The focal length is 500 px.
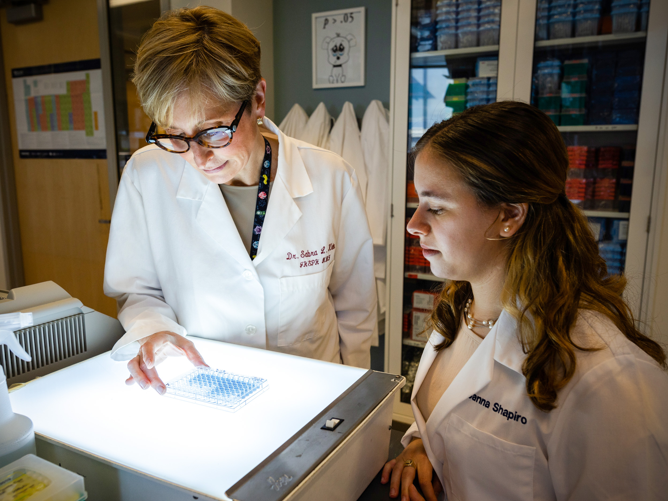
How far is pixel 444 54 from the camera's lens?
251 cm

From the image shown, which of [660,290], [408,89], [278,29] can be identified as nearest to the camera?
[660,290]

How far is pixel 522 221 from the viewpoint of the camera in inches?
38.8

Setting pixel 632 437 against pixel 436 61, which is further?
pixel 436 61

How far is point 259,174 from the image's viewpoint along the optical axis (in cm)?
144

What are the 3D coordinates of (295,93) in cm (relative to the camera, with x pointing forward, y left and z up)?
(317, 24, 99)

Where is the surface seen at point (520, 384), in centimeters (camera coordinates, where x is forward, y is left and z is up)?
(93, -34, -25)

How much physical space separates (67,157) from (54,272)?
896 mm

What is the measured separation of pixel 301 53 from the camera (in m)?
3.11

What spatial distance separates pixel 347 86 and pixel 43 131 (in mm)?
2225

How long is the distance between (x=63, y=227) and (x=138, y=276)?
8.53 feet

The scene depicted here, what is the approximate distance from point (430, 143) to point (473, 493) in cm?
70

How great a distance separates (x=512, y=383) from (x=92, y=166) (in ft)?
10.6

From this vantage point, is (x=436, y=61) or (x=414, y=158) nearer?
(x=414, y=158)

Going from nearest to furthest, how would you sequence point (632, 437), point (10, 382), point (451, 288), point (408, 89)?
1. point (632, 437)
2. point (10, 382)
3. point (451, 288)
4. point (408, 89)

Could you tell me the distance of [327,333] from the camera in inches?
60.5

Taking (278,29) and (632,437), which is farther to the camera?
(278,29)

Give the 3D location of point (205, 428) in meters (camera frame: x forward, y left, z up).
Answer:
(0.80, 0.21, -0.28)

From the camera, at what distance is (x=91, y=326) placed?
115cm

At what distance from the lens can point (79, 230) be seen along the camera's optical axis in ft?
11.6

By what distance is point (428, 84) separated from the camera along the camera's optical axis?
8.51ft

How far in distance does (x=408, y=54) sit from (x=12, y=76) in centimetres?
295

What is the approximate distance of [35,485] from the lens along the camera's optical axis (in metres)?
0.61
